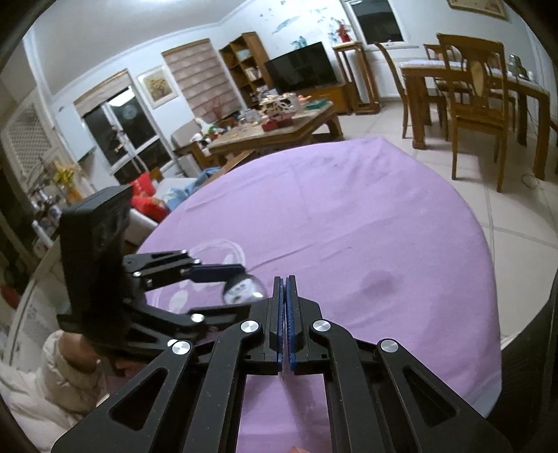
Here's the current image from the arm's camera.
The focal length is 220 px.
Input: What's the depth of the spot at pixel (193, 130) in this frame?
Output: About 319.8 cm.
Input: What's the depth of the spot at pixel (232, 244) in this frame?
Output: About 32.5 cm.
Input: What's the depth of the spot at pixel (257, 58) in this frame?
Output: About 303.1 cm.
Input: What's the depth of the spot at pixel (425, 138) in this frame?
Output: About 166.9 cm.
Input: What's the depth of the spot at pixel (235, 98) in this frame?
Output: About 380.1 cm.
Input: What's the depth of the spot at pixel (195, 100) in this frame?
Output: About 325.9 cm.
